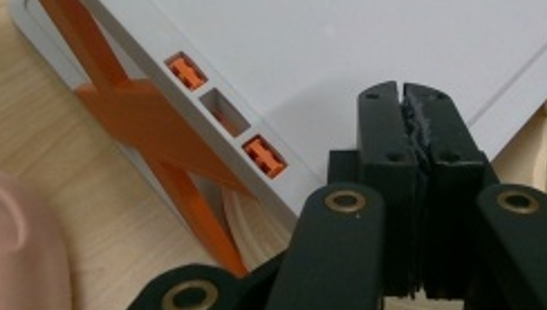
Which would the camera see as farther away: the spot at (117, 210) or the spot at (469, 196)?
spot at (117, 210)
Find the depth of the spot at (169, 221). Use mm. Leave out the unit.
275
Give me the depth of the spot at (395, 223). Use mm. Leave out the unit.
80
